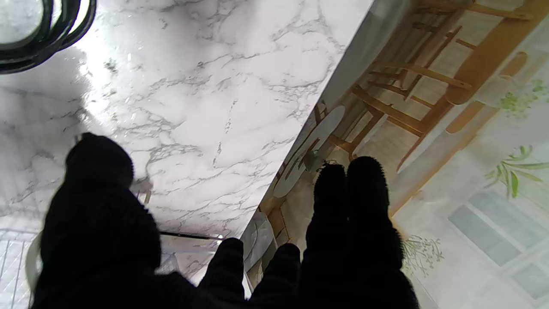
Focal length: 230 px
[request] Need depth of the black coil near 43,34 from the camera.
[reply] roughly 17.5 cm
[request] Need depth of the spot at pixel 369,127 from the camera.
[reply] roughly 57.9 cm
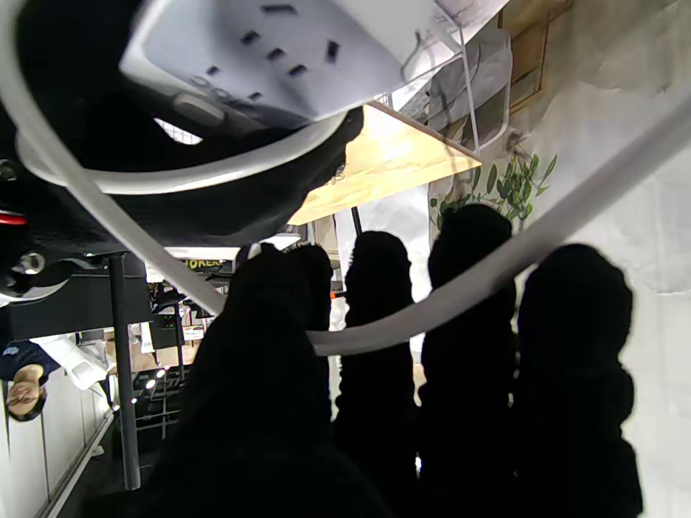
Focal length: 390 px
[request] Need depth of the spot at pixel 453,152 from the camera.
[reply] roughly 44.1 cm
[request] Need depth of the white power strip near 296,51 from the camera.
[reply] roughly 9.3 cm
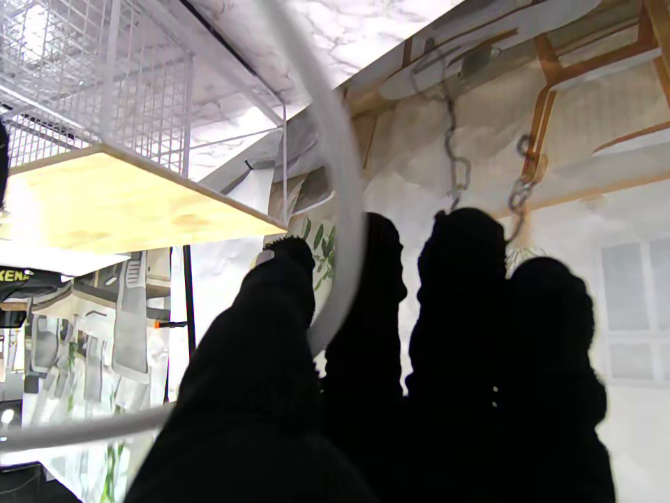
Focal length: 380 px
[request] Need depth of the spot at pixel 627,428 from the camera.
[reply] roughly 35.6 cm
[request] Need depth of the spot at pixel 257,230 from the camera.
[reply] roughly 49.5 cm
